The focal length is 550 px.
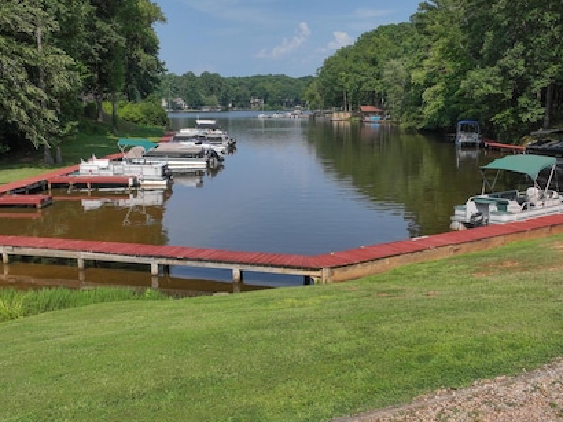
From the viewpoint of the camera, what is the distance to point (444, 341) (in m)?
6.73

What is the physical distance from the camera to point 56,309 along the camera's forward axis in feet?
39.2

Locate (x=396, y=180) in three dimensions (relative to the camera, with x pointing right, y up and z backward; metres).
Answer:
(6.86, 1.79, -33.00)

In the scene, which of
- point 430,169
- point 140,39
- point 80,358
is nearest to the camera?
point 80,358

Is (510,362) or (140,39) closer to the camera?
(510,362)

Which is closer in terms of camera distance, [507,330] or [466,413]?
[466,413]

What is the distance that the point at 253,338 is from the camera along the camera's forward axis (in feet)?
24.6

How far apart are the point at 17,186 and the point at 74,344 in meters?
22.5

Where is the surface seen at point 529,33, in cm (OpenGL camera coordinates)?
(2054, 1464, -4577)

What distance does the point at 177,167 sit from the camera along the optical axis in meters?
37.6

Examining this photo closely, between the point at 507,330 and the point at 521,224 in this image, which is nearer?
the point at 507,330

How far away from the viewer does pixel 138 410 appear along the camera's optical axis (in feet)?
18.3

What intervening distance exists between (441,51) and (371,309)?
216 ft

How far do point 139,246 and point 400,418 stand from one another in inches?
488

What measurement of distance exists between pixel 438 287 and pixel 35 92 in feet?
86.0

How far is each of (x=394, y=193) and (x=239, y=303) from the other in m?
19.3

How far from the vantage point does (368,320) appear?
311 inches

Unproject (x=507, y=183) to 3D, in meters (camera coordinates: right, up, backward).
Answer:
(12.78, 1.54, -31.09)

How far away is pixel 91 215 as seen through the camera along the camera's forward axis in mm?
24479

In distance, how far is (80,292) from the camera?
13102 millimetres

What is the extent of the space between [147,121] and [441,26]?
42.2 m

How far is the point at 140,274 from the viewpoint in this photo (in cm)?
1625

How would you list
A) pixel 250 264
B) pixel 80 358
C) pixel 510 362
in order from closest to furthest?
pixel 510 362
pixel 80 358
pixel 250 264
